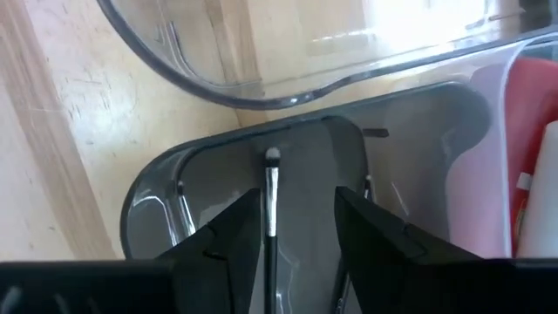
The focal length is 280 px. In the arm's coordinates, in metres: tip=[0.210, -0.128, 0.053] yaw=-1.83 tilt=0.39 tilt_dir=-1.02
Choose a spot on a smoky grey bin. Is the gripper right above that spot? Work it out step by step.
Smoky grey bin: pixel (155, 203)
Where the gripper would land: (265, 176)
Gap right in the image ≈ -0.063 m
Gap up in the image ≈ -0.013 m
Image right, in the arm's axes = (cos(yaw), sin(yaw)) = (cos(-1.83), sin(-1.83)) = (-0.256, -0.967)
Image up, in the arm's axes = (-sin(yaw), cos(yaw)) = (0.967, -0.256)
Move = gap right × image right + gap up × image up = -0.063 × (-0.256, -0.967) + (-0.013) × (0.967, -0.256) = (0.004, 0.064) m
Goal = tip + move = (0.210, -0.128) + (0.004, 0.064) = (0.214, -0.064) m
Distance to move = √(0.004² + 0.064²) = 0.064 m
Lined up (within 0.02 m)? 0.064 ≥ 0.02, so no
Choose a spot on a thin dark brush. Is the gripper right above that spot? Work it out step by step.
Thin dark brush: pixel (271, 187)
Where the gripper would land: (265, 176)
Gap right in the image ≈ 0.004 m
Gap up in the image ≈ -0.006 m
Image right, in the arm's axes = (cos(yaw), sin(yaw)) = (cos(-1.83), sin(-1.83)) = (-0.256, -0.967)
Image up, in the arm's axes = (-sin(yaw), cos(yaw)) = (0.967, -0.256)
Move = gap right × image right + gap up × image up = 0.004 × (-0.256, -0.967) + (-0.006) × (0.967, -0.256) = (-0.007, -0.002) m
Goal = tip + move = (0.210, -0.128) + (-0.007, -0.002) = (0.203, -0.130) m
Distance to move = √((-0.007)² + (-0.002)²) = 0.007 m
Lined up (within 0.02 m)? 0.007 < 0.02, so yes
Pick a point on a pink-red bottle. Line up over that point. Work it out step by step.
Pink-red bottle: pixel (530, 113)
Where the gripper would land: (265, 176)
Gap right in the image ≈ 0.141 m
Gap up in the image ≈ 0.038 m
Image right, in the arm's axes = (cos(yaw), sin(yaw)) = (cos(-1.83), sin(-1.83)) = (-0.256, -0.967)
Image up, in the arm's axes = (-sin(yaw), cos(yaw)) = (0.967, -0.256)
Move = gap right × image right + gap up × image up = 0.141 × (-0.256, -0.967) + 0.038 × (0.967, -0.256) = (0.001, -0.146) m
Goal = tip + move = (0.210, -0.128) + (0.001, -0.146) = (0.211, -0.274) m
Distance to move = √(0.001² + (-0.146)²) = 0.146 m
Lined up to begin with (within 0.02 m)? 0.146 ≥ 0.02, so no
